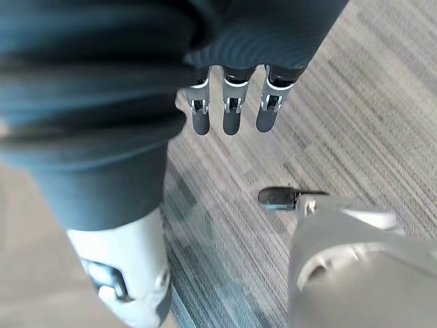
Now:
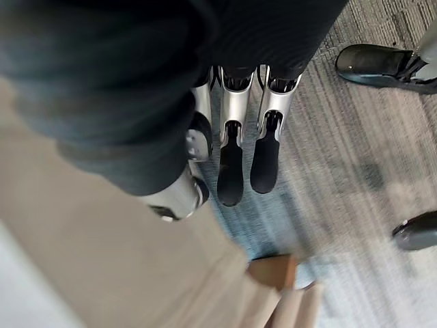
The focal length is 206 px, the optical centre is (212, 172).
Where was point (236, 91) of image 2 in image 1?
on the gripper
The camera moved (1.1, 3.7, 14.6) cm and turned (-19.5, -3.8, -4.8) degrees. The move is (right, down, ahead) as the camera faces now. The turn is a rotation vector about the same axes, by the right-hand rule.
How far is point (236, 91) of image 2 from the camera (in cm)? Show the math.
In image 1: it moves with the camera, so can't triangulate
Estimated depth ≈ 12.5 cm
